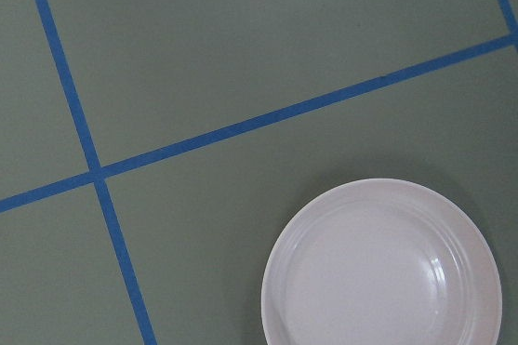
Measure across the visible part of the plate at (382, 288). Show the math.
Actual size: about 19.9 cm
Edges: (263, 280), (498, 280)
Size in pixels = 498 - 263 = 235 px
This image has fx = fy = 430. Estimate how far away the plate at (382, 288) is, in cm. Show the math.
Depth = focal length * actual size / size in pixels = 430 * 19.9 / 235 = 36.4 cm
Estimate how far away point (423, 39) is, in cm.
39.3
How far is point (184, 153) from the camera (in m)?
0.377
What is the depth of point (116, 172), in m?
0.374
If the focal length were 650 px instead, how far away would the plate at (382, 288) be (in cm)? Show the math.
Depth = focal length * actual size / size in pixels = 650 * 19.9 / 235 = 55.0 cm
